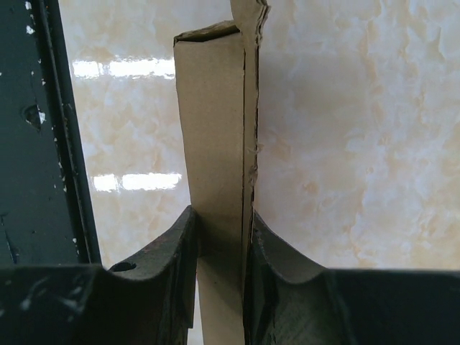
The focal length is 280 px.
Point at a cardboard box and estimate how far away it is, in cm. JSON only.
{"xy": [216, 57], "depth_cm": 10.5}
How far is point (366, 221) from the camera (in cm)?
28.2
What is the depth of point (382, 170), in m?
0.266
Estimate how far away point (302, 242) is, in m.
0.287
